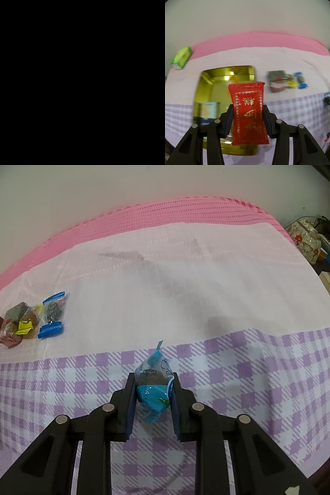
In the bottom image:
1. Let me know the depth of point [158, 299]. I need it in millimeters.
164 millimeters
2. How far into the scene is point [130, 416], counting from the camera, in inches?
3.0 inches
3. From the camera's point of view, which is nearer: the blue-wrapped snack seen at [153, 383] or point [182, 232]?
The blue-wrapped snack seen at [153, 383]
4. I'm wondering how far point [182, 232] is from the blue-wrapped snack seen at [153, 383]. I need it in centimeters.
24.5 centimeters
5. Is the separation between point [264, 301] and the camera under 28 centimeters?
Yes
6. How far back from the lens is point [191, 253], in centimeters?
19.8 centimeters
